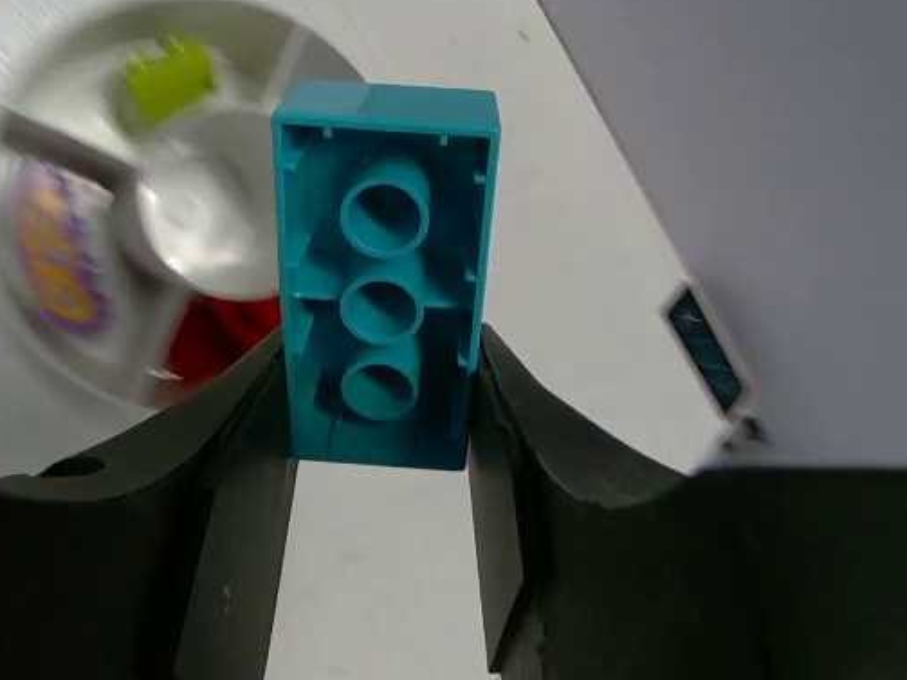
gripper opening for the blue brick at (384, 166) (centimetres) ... 3
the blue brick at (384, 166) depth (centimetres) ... 10
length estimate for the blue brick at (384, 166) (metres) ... 0.06
